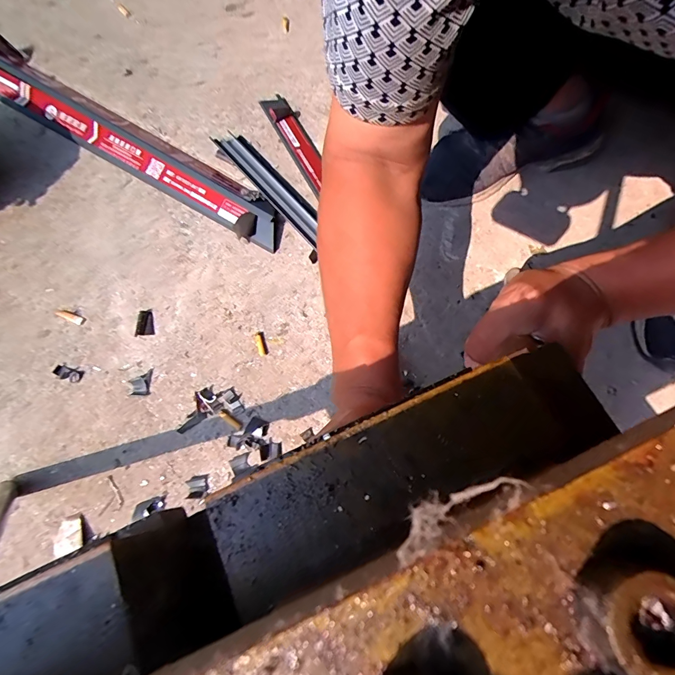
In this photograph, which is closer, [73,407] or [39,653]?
[39,653]

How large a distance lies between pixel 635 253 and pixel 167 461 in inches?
20.32

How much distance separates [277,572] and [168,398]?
0.449 metres

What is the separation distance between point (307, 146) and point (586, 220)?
432mm

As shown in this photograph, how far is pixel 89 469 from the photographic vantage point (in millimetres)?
487

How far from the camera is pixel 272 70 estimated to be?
71.3cm

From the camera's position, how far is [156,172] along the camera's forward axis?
627 mm

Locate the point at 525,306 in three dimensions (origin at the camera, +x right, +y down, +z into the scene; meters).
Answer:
(0.123, -0.021, 0.258)

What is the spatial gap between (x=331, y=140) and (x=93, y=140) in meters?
0.545

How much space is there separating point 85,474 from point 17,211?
0.422m

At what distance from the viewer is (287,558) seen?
0.386 feet

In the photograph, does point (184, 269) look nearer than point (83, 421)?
No

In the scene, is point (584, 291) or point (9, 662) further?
point (584, 291)

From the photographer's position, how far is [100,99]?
0.712 metres

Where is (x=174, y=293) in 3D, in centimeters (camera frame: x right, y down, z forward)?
(-23.3, -6.3, 56.4)

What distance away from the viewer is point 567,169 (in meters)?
0.594

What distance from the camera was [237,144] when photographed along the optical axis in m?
0.655

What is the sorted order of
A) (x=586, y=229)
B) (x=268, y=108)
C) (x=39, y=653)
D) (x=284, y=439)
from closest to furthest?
(x=39, y=653) → (x=284, y=439) → (x=586, y=229) → (x=268, y=108)

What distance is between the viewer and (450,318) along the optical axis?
1.765 ft

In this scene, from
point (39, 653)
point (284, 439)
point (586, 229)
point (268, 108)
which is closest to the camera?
point (39, 653)

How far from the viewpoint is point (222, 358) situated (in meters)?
0.533

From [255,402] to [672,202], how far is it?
2.127ft

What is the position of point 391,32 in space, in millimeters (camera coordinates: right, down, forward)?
(32, -182, 236)
